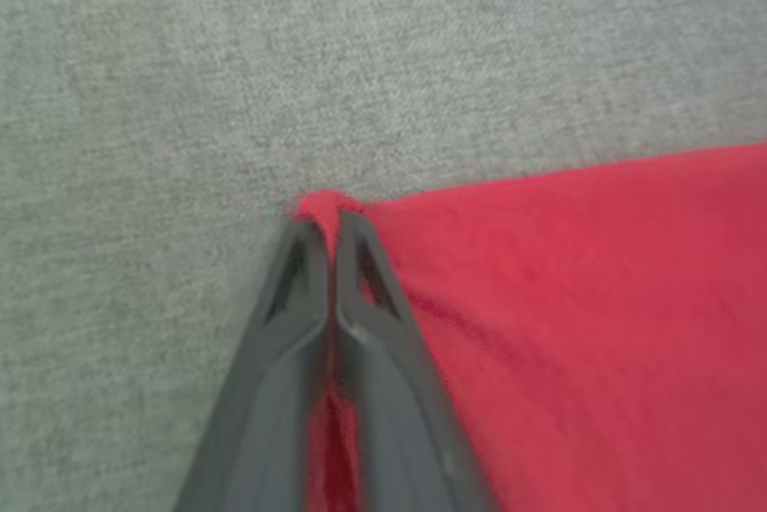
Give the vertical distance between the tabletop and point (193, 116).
about 0.0 centimetres

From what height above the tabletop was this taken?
about 9.1 centimetres

